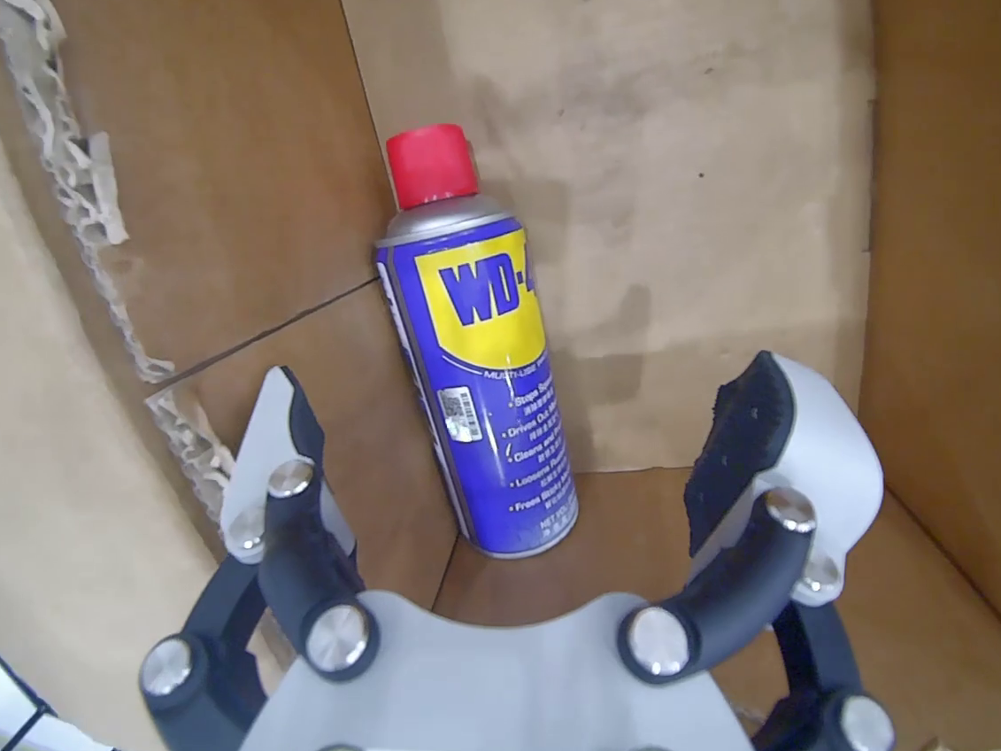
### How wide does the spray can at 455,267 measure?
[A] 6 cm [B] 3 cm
A

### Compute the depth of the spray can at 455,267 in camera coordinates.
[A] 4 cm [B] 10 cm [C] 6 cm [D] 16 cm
D

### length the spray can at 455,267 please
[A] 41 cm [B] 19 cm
B

